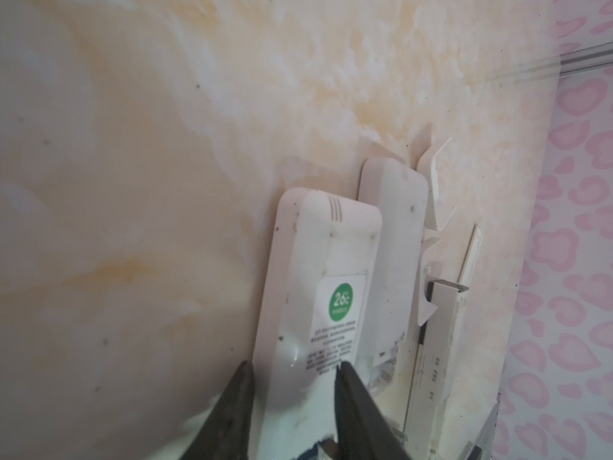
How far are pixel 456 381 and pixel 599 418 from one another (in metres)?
0.496

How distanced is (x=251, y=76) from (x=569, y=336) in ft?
2.687

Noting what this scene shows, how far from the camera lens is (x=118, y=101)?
2.45 inches

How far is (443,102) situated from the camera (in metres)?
0.193

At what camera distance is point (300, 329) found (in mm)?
93

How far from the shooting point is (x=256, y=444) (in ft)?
0.301

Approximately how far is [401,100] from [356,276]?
4.16 inches

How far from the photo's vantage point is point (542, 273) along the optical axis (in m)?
0.621

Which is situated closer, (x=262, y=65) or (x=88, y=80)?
(x=88, y=80)

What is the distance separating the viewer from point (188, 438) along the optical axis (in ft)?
0.288

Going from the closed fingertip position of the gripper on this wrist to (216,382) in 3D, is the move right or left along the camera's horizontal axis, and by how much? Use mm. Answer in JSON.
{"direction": "left", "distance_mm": 28}

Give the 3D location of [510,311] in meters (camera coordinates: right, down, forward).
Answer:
(0.434, 0.162, 0.570)

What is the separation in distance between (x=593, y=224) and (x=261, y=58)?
0.788 meters

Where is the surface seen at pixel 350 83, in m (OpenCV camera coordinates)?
(0.020, -0.064, 0.121)

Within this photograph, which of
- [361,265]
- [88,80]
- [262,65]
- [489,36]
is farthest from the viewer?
[489,36]

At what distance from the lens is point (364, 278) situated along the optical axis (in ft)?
0.369

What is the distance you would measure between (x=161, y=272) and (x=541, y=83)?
0.620 m

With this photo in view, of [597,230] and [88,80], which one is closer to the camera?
[88,80]

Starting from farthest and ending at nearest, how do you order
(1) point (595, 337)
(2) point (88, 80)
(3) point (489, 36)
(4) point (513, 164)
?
(1) point (595, 337)
(4) point (513, 164)
(3) point (489, 36)
(2) point (88, 80)

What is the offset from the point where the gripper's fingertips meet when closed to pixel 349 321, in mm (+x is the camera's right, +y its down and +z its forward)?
(23, -15, 16)

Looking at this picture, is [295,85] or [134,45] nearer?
[134,45]

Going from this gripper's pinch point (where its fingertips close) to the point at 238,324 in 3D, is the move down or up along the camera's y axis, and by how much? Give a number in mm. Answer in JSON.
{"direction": "up", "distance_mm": 18}

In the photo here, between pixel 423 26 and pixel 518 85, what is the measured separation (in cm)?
27.7

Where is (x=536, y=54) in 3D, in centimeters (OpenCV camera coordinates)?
(33.1, -23.7, 38.8)

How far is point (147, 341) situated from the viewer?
0.074m

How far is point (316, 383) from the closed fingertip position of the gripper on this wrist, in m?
0.015

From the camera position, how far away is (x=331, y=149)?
118mm
